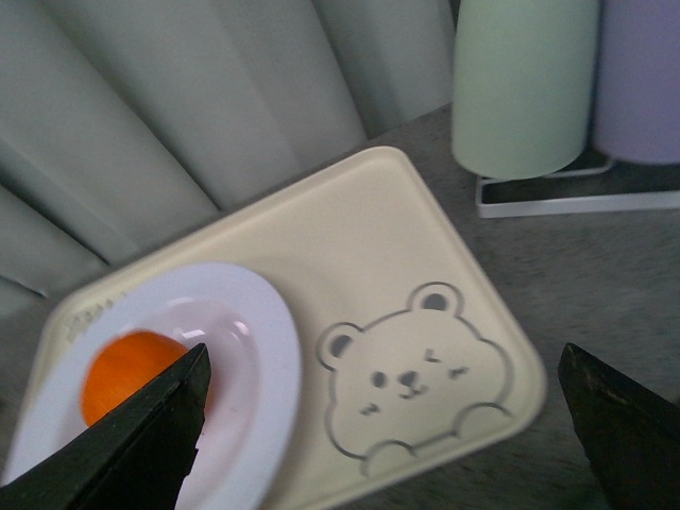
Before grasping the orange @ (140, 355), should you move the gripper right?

No

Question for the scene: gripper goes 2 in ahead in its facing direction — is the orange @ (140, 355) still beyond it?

Yes

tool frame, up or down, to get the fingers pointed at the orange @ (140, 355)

Down

